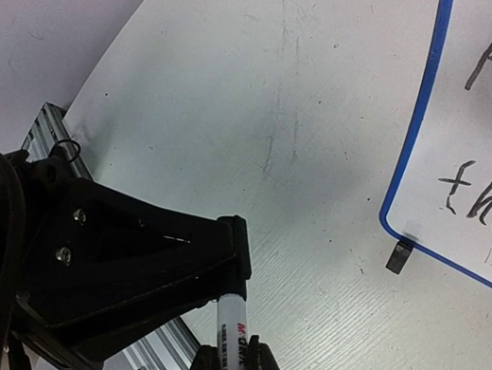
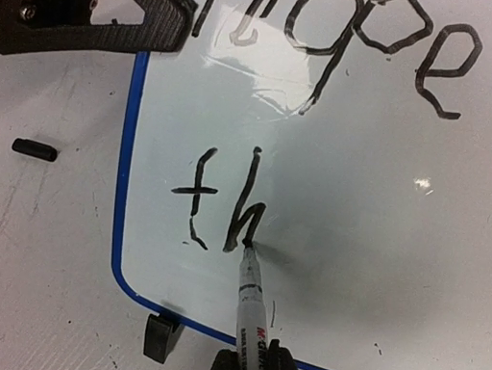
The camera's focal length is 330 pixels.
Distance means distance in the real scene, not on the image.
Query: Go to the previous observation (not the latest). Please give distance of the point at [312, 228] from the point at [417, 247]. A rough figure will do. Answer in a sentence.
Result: As the crow flies, the point at [312, 228] to the point at [417, 247] is 10 cm.
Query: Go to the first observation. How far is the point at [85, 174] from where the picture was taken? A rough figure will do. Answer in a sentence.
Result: From where the picture was taken, the point at [85, 174] is about 45 cm away.
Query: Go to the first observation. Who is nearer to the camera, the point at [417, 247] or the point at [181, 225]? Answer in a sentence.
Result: Of the point at [417, 247] and the point at [181, 225], the shallower in depth is the point at [181, 225].
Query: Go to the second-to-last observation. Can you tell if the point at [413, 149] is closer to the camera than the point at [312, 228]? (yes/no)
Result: yes
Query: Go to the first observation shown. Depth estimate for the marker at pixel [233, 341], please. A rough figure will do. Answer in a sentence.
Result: The marker at pixel [233, 341] lies at roughly 9 cm from the camera.
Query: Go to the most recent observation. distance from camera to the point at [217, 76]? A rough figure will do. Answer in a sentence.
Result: The point at [217, 76] lies at roughly 12 cm from the camera.
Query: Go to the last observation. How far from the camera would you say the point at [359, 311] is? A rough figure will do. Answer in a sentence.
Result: The distance between the lens and the point at [359, 311] is 14 cm.
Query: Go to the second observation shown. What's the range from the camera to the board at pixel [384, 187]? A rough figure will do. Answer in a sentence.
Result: From the lens, the board at pixel [384, 187] is about 12 cm away.
